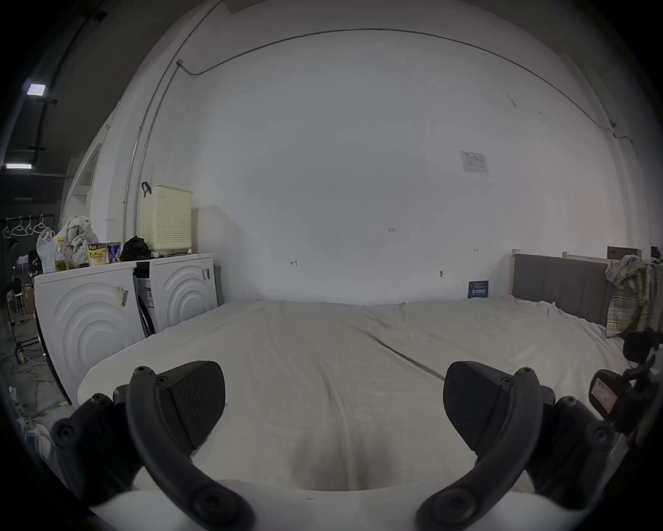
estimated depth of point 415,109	1.07 meters.
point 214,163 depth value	1.33 meters.
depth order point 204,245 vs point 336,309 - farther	Point 204,245.
